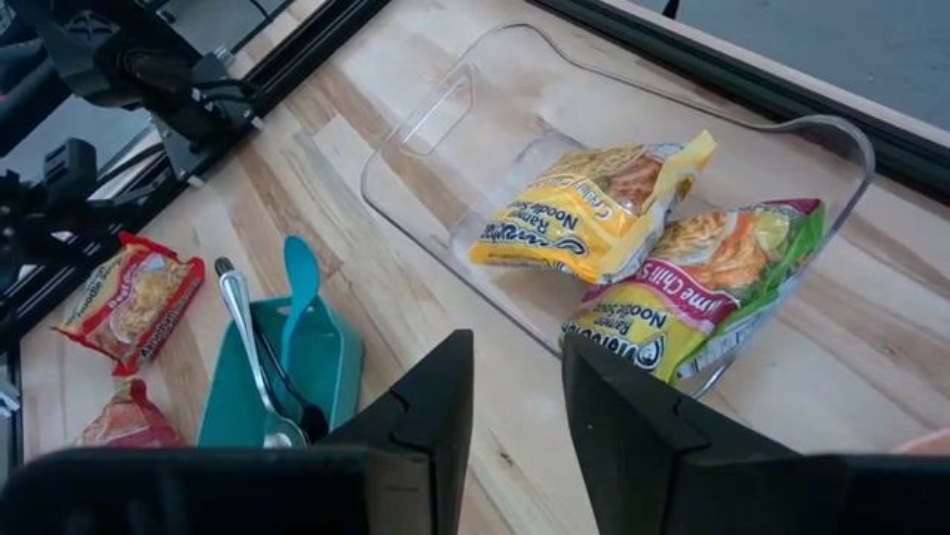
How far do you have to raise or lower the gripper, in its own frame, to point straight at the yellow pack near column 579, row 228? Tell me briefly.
Move 0.8 in down.
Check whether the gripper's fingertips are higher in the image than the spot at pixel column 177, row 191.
No.
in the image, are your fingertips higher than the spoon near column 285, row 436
Yes.
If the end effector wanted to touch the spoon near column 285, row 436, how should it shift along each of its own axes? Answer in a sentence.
It's 6.2 in left, 7.7 in down and 8.1 in forward in the gripper's frame.
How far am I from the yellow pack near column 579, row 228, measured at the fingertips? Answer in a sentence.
The yellow pack near column 579, row 228 lies roughly 7.2 in from the fingertips.
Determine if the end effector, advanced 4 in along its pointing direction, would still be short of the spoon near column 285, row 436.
Yes
